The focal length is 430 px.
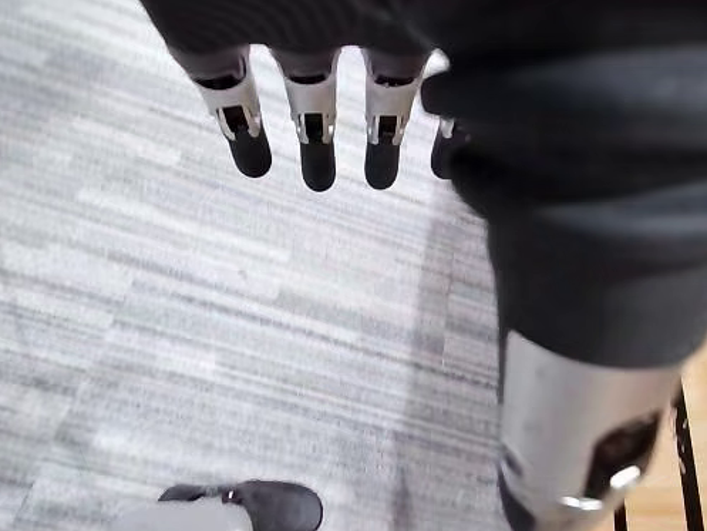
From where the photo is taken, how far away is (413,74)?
0.130m

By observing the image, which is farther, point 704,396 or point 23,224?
point 23,224

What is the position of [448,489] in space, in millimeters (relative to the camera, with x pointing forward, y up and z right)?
(587, -313, 134)

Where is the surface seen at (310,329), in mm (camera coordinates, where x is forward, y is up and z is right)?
(647, -97, -64)

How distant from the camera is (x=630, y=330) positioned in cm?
6.2

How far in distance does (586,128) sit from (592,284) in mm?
22

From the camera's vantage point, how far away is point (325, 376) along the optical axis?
24.38 inches

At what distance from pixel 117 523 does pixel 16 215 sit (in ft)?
1.717

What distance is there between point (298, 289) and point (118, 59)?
538mm

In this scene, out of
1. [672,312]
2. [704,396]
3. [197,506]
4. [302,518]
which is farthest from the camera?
[302,518]

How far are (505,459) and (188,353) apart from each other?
1.859ft

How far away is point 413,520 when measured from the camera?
559 millimetres

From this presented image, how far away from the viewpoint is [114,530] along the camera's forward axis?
266 mm

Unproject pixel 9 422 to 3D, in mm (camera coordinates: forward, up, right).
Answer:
(507, -184, -404)

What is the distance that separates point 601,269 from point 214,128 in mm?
807

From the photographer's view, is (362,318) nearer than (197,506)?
No

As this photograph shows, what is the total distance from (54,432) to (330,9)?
0.610 metres

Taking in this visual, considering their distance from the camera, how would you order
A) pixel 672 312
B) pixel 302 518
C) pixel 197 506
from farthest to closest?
pixel 302 518 > pixel 197 506 > pixel 672 312

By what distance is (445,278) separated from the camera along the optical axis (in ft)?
2.465

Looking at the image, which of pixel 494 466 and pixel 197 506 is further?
pixel 494 466

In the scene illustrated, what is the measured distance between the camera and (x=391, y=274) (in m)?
0.728

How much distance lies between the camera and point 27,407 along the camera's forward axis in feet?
1.699

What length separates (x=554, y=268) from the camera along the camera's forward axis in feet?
0.203
